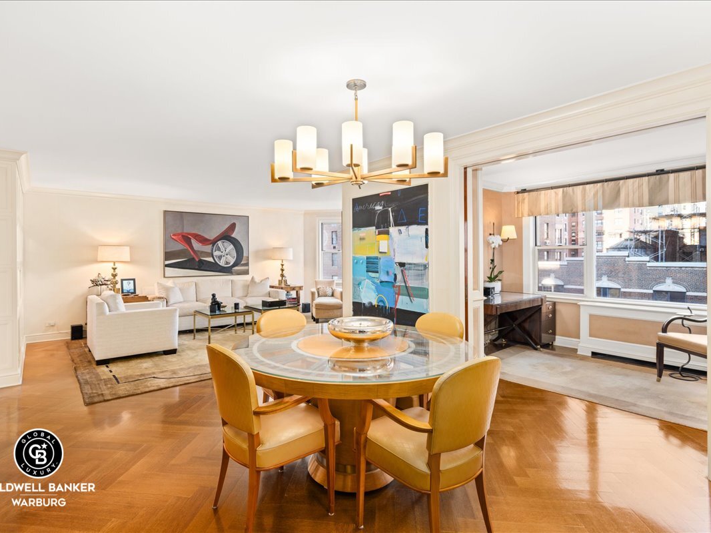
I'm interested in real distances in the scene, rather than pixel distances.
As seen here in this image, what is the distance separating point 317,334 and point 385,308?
1667mm

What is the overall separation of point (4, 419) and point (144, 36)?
3175 mm

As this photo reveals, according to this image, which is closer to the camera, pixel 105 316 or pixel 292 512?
pixel 292 512

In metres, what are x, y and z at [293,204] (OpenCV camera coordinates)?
(-1.29, -1.28, 7.95)

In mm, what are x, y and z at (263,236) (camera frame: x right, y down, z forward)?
(-2034, -665, 8479)

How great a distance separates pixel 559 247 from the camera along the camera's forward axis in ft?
18.7

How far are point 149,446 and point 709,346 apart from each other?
360cm

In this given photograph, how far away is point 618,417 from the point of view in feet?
10.5

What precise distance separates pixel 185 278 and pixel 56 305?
2.03 metres

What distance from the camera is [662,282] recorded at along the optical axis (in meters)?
4.92

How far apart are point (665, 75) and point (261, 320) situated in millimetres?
3178

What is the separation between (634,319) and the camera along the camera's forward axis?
16.3ft

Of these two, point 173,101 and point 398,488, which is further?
point 173,101

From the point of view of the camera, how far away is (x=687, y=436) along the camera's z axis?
2.89 m

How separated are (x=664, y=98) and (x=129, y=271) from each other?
24.2 feet

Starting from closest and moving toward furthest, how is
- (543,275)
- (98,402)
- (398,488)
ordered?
(398,488), (98,402), (543,275)

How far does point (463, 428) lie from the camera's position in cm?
170

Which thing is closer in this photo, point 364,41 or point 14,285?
point 364,41

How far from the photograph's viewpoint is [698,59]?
90.4 inches

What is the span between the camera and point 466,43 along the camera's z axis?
205 centimetres

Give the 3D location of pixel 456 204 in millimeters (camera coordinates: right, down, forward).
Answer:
(955, -589, 3715)

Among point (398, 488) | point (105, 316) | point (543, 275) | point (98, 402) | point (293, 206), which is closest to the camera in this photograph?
point (398, 488)

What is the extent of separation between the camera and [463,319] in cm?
380
